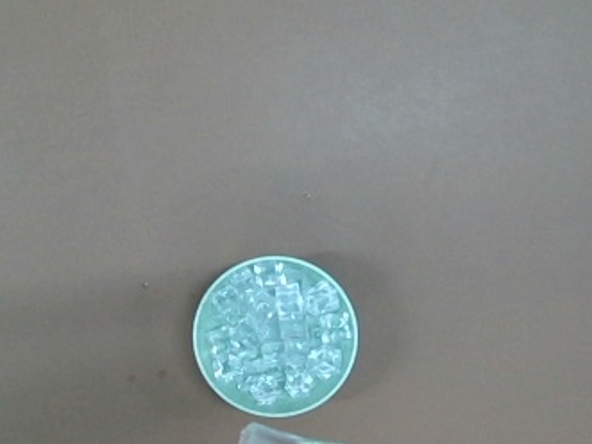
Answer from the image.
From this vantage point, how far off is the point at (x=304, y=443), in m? 0.166 m
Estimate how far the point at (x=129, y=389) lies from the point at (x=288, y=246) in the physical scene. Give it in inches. 7.6 in
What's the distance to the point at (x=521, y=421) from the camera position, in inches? 24.2 in
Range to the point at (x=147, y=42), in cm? 60.0 cm
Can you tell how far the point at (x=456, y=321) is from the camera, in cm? 60.9 cm
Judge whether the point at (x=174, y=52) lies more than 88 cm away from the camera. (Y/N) N
